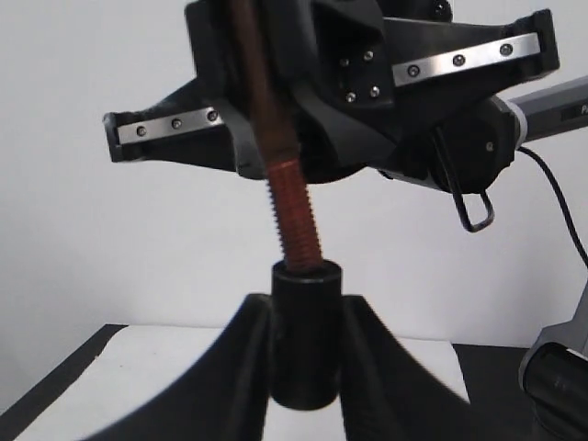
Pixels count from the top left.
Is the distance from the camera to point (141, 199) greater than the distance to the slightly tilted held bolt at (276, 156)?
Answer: Yes
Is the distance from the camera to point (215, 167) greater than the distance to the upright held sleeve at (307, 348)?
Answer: Yes
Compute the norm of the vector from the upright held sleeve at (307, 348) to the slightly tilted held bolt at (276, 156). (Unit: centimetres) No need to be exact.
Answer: 4cm
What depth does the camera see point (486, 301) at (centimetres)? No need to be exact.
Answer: 73cm
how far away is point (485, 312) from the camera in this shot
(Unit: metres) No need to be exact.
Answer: 0.73m
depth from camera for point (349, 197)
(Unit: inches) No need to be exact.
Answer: 28in
